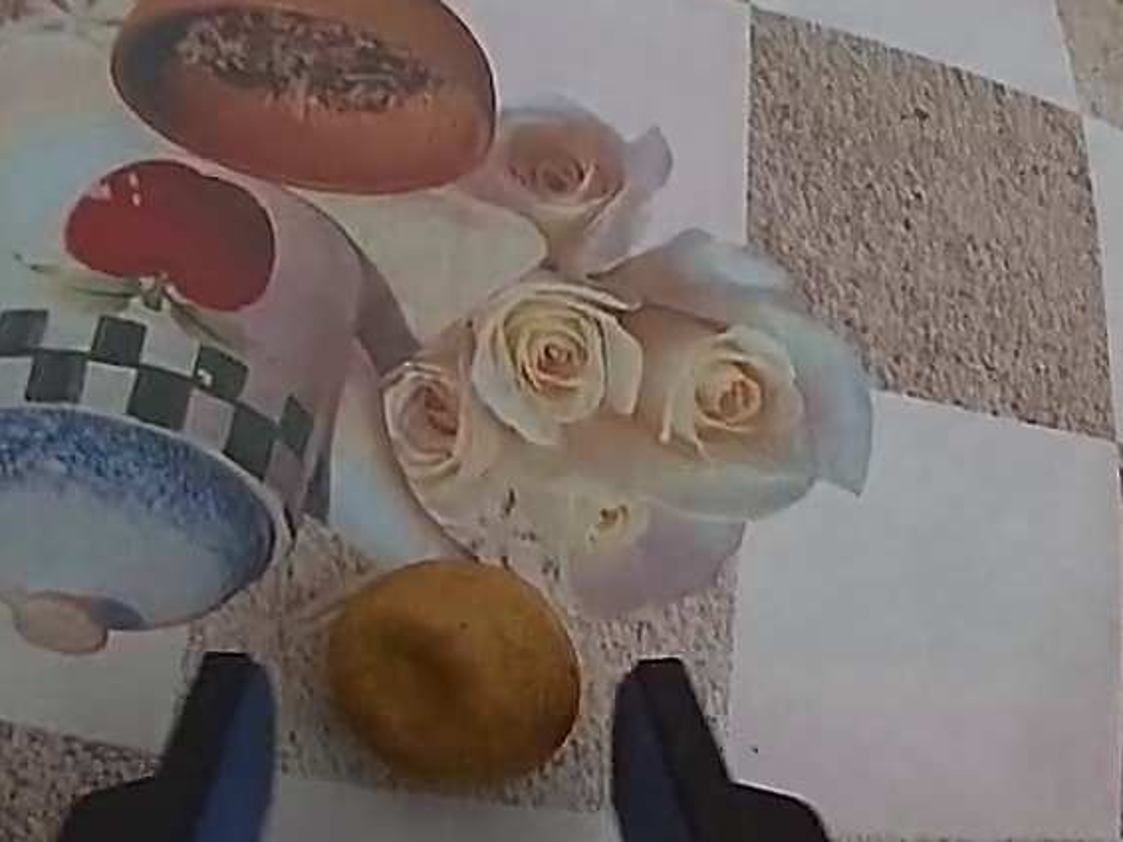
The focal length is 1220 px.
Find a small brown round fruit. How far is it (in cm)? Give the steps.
Position in the image: (451, 672)
Edge pixels: (330, 708), (575, 647)
Apparent size = sqrt((575 - 330)**2 + (708 - 647)**2) = 252 px
Physical size ~ 2.6 cm
Distance from the camera = focal length * physical size / apparent size = 1220 * 2.6 / 252 = 12.6 cm
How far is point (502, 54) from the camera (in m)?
0.171
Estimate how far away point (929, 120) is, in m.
0.184
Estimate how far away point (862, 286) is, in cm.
17.1
